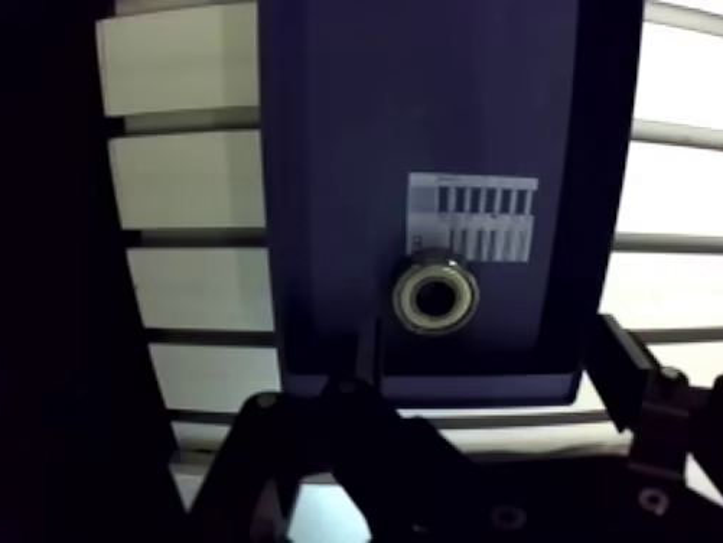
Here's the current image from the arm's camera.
**Measure the white label for me, longest side. Measure in cm.**
5.0 cm

**dist the bearing located at (435,293) to the dark blue tray located at (360,143)? Measure in cm.**
6.7 cm

